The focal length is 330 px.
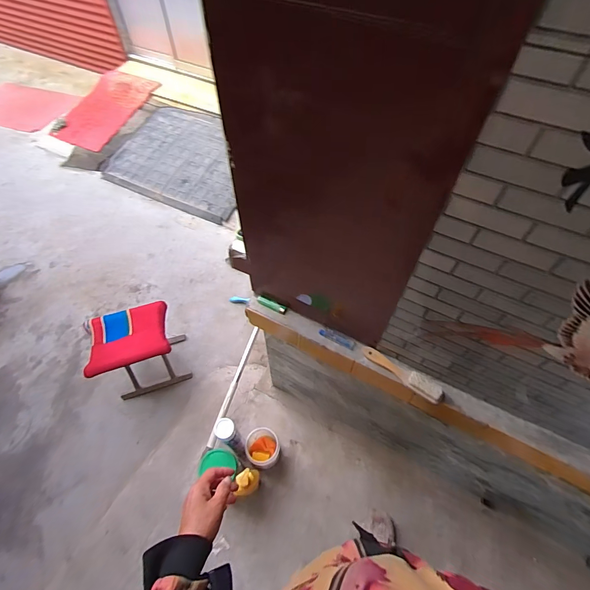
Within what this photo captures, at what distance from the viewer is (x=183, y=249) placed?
6.206ft

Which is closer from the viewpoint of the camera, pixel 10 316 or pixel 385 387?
pixel 385 387

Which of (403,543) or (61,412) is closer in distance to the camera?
(403,543)

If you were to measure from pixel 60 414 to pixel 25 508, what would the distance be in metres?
0.337

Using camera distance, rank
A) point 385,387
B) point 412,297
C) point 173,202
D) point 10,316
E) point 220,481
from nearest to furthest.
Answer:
point 220,481 < point 412,297 < point 385,387 < point 10,316 < point 173,202

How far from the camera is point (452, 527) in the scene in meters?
1.190

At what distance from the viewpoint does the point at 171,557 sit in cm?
42.1

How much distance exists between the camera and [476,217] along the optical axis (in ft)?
1.352

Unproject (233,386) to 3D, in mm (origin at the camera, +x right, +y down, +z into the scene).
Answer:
(-248, 367, 1342)

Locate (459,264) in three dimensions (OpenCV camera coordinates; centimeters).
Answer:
(23.7, -4.4, 48.0)

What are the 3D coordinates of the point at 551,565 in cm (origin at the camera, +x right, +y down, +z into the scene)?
(87.3, 92.2, 113.3)

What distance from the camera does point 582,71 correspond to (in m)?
0.275

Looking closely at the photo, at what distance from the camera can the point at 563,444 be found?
2.216 ft

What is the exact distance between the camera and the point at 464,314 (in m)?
0.548

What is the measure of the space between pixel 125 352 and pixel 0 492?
69.3cm

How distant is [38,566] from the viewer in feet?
3.877

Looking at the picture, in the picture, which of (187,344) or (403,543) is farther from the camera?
(187,344)

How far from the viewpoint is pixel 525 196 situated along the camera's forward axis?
14.48 inches

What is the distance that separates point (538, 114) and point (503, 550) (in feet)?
4.817

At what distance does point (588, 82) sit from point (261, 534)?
1403 millimetres

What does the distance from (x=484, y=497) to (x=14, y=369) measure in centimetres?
205.2

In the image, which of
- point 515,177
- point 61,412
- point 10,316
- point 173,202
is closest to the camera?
point 515,177

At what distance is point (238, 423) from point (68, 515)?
0.693m
